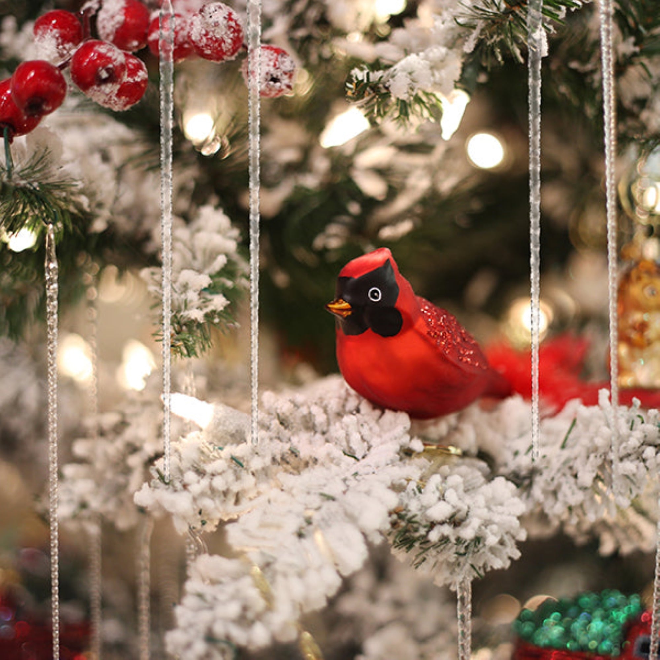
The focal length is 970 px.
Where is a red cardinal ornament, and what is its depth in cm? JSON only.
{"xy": [404, 344], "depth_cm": 30.9}
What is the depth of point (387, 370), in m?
0.311
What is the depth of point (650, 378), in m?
0.371
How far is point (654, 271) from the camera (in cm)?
37.5
